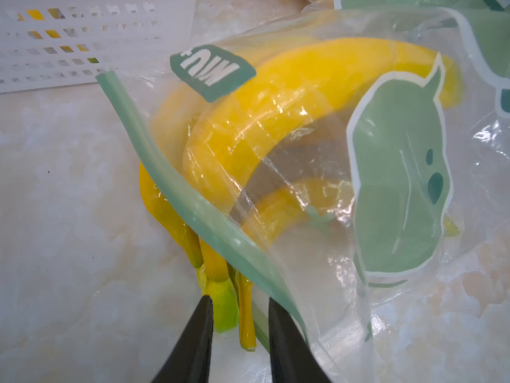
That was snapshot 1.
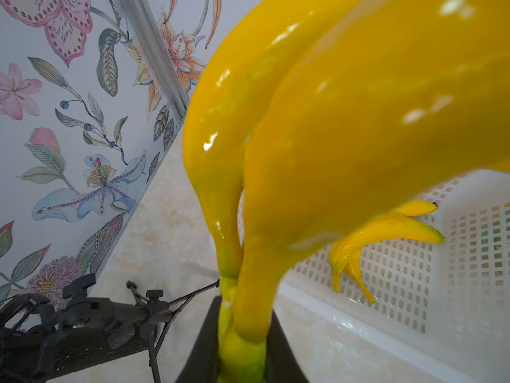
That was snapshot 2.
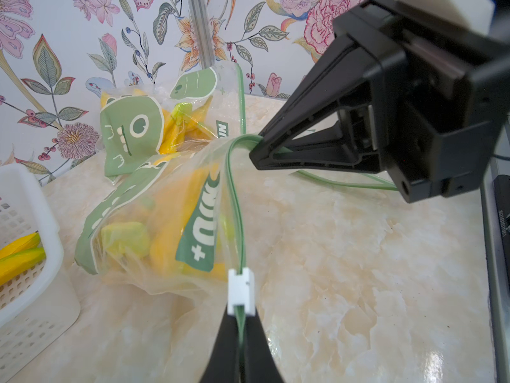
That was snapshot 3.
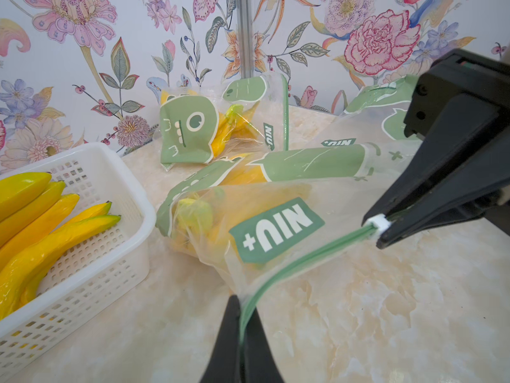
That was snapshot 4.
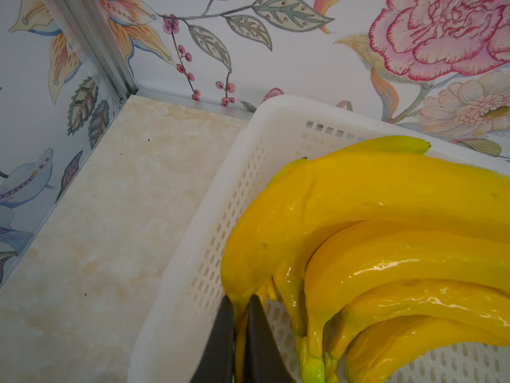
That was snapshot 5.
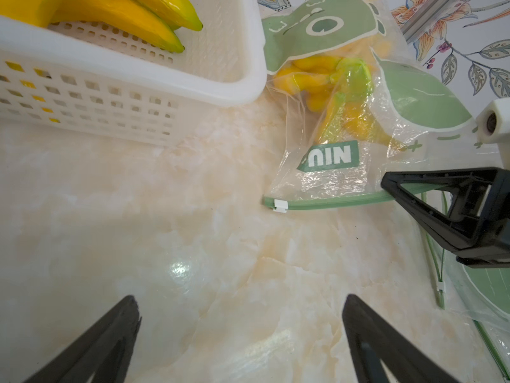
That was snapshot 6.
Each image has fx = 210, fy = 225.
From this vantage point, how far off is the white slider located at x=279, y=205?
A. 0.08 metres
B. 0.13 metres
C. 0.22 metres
C
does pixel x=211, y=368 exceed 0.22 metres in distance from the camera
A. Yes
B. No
B
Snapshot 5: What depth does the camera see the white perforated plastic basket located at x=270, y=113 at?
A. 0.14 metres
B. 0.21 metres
B
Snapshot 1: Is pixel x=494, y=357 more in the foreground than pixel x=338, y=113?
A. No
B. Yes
A
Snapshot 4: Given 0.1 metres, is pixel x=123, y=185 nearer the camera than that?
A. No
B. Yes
A
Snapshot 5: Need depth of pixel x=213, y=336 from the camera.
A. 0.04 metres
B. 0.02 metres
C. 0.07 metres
C
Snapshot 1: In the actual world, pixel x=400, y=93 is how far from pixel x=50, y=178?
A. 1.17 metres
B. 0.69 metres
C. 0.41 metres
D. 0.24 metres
D
